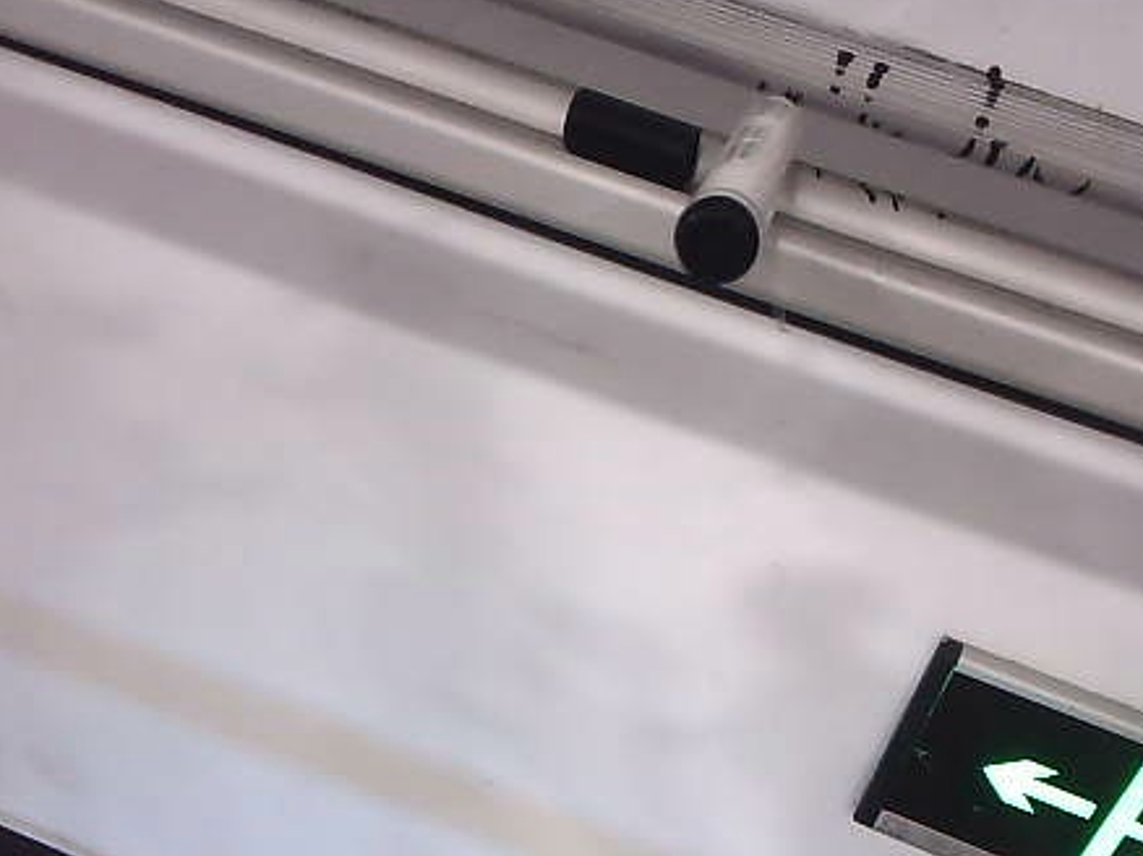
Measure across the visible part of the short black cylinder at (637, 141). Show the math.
Physical span: about 3.4 cm
Endpoints: (565, 117), (699, 162)
Span in the image = sqrt((699 - 565)^2 + (162 - 117)^2) = 141 px
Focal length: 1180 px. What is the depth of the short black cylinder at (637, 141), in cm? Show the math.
Depth = focal length * physical span / span in the image = 1180 * 3.4 / 141 = 28.5 cm
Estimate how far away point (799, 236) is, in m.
0.278
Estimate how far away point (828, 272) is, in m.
0.263
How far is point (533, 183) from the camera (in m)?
0.272
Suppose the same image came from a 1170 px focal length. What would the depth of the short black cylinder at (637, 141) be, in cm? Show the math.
Depth = focal length * physical span / span in the image = 1170 * 3.4 / 141 = 28.2 cm
